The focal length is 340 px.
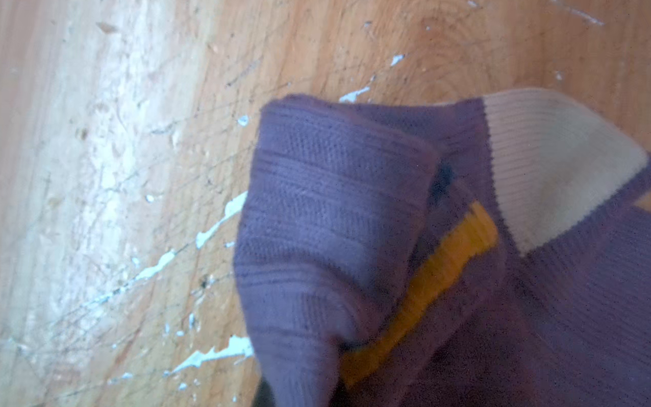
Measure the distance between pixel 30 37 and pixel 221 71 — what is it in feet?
0.179

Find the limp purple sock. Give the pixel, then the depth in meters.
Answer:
[617,330], 0.132 meters

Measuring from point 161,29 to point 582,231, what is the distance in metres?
0.151

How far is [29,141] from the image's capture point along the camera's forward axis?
0.092 metres

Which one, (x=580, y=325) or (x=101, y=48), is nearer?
(x=101, y=48)

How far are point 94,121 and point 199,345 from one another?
0.071 metres

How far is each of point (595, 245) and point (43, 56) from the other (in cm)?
18.6

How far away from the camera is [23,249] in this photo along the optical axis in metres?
0.096

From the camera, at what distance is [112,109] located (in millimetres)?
96

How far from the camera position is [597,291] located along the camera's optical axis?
0.130 m

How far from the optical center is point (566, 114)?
0.121 metres

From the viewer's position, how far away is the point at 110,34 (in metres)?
0.093

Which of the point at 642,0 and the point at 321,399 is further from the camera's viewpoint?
the point at 642,0

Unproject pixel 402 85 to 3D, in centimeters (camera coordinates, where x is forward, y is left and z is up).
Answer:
(11.1, -2.4, 3.6)

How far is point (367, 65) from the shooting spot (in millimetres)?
108

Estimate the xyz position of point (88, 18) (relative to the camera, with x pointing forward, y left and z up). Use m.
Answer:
(0.091, 0.069, 0.051)

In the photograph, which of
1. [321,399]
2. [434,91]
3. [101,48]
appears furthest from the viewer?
[434,91]

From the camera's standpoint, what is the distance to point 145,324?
105 mm
